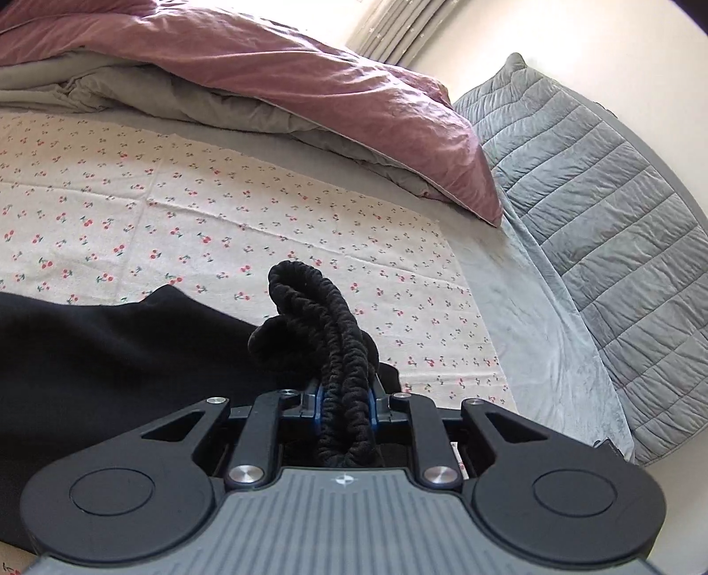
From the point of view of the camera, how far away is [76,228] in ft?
0.891

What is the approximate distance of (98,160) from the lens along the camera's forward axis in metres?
0.332

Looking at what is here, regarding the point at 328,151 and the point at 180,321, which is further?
the point at 328,151

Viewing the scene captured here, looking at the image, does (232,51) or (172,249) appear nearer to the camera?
(172,249)

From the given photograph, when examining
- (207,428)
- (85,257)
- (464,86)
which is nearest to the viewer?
(207,428)

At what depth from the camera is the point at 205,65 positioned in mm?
414

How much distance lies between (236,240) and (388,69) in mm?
975

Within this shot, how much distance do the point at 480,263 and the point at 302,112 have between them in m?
0.514

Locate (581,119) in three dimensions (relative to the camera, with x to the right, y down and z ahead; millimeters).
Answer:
(930, -712, 883)

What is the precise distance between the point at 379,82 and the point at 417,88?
495 mm

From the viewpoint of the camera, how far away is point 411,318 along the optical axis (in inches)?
18.91

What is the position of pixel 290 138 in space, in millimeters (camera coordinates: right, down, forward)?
(-109, -338, 618)

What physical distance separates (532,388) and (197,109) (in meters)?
0.813

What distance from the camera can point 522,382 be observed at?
1.788 ft

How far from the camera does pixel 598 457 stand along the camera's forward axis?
2.10 inches

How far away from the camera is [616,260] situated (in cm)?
74.2

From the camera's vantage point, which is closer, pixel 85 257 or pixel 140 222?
pixel 85 257

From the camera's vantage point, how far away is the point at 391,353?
0.415m

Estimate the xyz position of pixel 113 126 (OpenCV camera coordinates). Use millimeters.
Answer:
(-371, -282, 377)

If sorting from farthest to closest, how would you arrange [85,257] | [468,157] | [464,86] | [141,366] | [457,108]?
[464,86] → [457,108] → [468,157] → [85,257] → [141,366]

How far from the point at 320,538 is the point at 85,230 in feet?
1.273

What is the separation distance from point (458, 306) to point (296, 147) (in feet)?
1.461

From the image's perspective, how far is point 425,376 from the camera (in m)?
0.419
